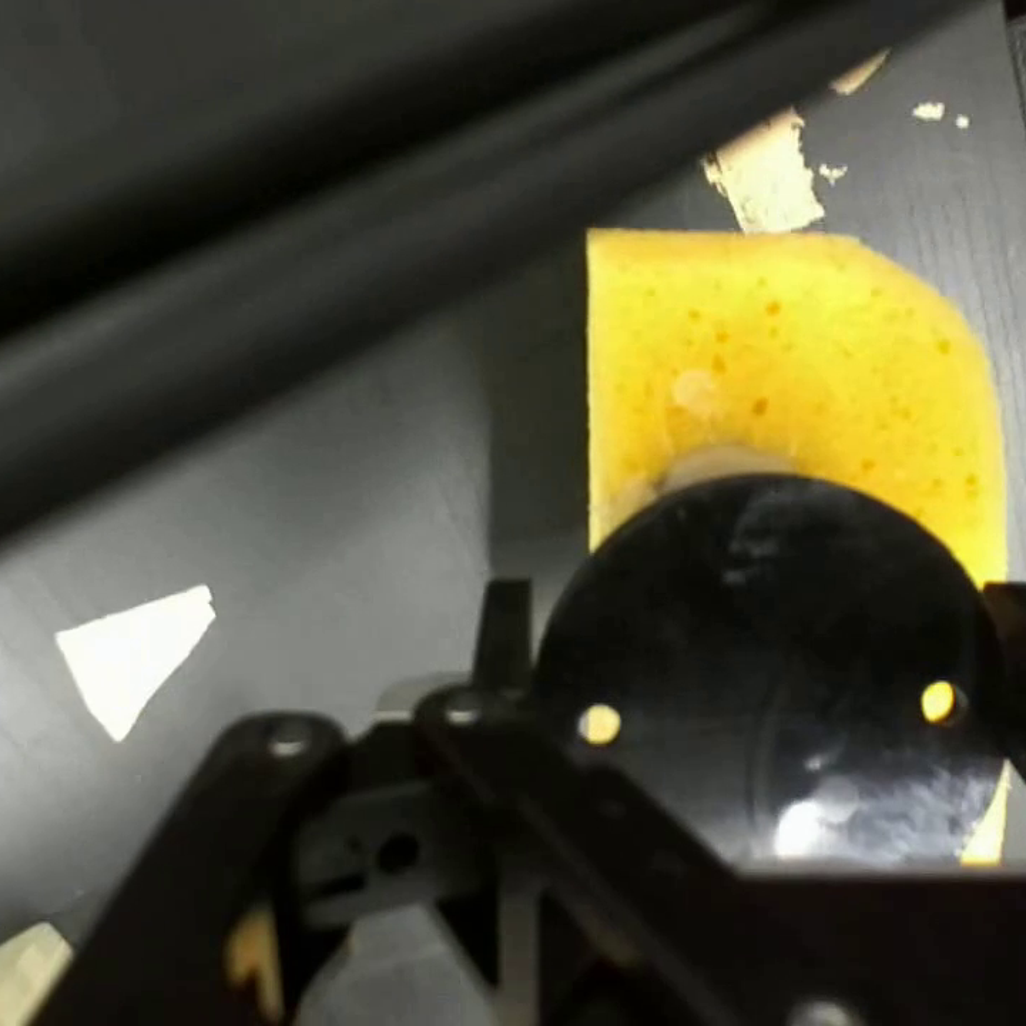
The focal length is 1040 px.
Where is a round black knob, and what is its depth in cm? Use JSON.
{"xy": [767, 697], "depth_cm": 14.2}
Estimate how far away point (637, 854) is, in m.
0.089
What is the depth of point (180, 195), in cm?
29.5
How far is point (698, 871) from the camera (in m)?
0.087
